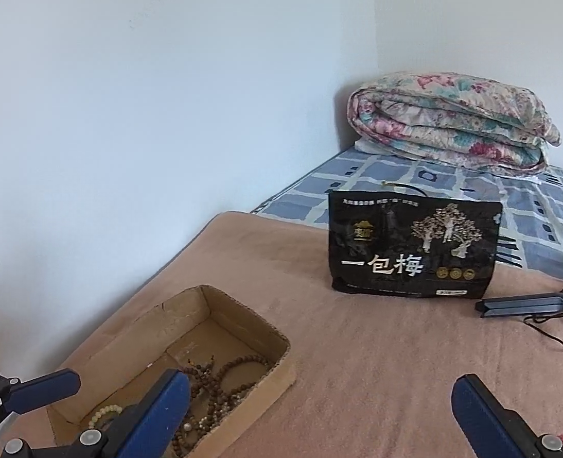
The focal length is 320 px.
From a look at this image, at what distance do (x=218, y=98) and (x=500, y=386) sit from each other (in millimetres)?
684

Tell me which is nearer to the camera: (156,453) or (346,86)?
(156,453)

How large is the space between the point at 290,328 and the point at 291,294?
2.72 inches

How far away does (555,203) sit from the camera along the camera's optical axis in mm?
696

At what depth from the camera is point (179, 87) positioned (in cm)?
52.4

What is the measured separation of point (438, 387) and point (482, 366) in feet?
0.225

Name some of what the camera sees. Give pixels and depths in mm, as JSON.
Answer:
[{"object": "white walls", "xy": [136, 102], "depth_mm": 456}]

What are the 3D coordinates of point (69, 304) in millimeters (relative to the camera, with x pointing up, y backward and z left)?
(-101, -403, 334)

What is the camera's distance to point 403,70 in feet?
4.256

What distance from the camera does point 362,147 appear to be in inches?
43.51

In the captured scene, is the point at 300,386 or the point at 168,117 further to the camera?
the point at 168,117

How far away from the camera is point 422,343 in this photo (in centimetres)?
34.3

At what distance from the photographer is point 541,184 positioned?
0.838 meters

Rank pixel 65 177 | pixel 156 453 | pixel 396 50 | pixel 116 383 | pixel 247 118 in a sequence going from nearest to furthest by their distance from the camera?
pixel 156 453 < pixel 116 383 < pixel 65 177 < pixel 247 118 < pixel 396 50

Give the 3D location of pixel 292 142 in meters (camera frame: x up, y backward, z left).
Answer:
(0.248, -0.881, -0.027)

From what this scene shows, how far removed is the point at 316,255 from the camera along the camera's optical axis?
0.533 metres

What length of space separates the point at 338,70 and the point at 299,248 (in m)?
0.791

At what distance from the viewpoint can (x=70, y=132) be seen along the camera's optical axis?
1.217 feet
